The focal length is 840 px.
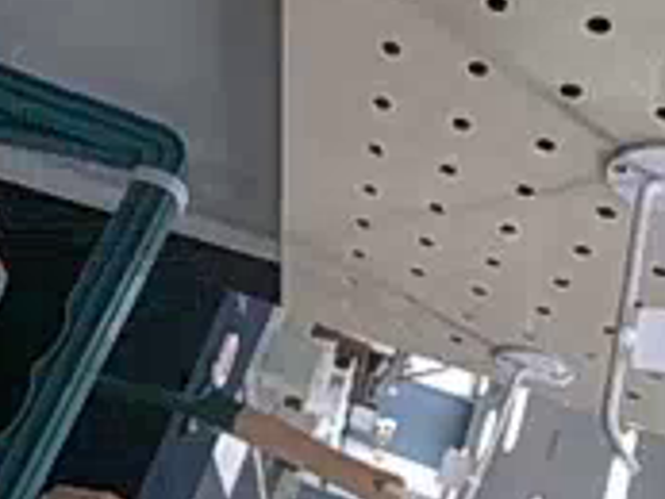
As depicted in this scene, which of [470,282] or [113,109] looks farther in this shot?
[470,282]

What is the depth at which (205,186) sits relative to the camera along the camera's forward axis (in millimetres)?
483

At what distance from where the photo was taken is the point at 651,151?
0.295 m

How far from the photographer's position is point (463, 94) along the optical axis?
29.9 cm

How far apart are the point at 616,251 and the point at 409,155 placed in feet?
0.287

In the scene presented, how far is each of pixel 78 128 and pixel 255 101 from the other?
0.576ft

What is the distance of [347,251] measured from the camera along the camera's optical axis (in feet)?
1.368

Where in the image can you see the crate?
(59, 347)

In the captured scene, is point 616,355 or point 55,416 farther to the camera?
point 616,355

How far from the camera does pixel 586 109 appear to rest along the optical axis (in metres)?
0.290

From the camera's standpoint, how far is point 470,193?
1.142ft

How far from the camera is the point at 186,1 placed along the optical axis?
356 mm

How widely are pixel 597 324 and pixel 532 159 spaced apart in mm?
115

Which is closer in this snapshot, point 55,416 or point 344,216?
point 55,416

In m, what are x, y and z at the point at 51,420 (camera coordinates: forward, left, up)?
(0.186, 0.065, -0.040)

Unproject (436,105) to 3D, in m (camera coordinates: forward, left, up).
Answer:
(0.309, -0.035, 0.051)

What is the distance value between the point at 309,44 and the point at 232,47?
0.081 meters

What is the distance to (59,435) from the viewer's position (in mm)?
189
